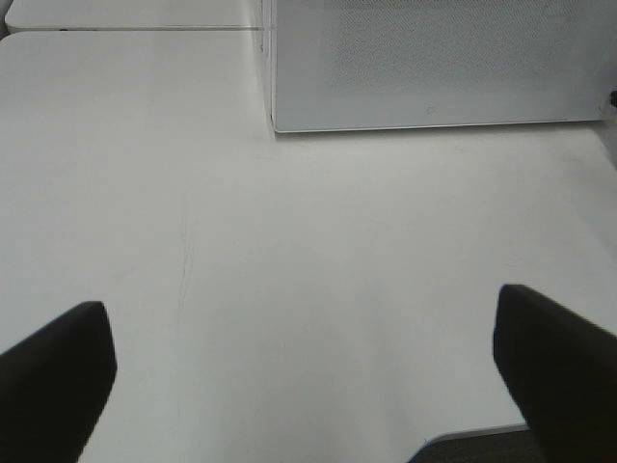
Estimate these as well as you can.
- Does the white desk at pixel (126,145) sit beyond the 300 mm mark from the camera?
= Yes.
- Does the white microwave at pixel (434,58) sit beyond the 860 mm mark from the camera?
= No.
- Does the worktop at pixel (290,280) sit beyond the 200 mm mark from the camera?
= Yes.
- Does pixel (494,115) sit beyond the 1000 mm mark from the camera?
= No.
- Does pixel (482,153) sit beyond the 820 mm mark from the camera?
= No.
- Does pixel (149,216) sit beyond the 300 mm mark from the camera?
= Yes.
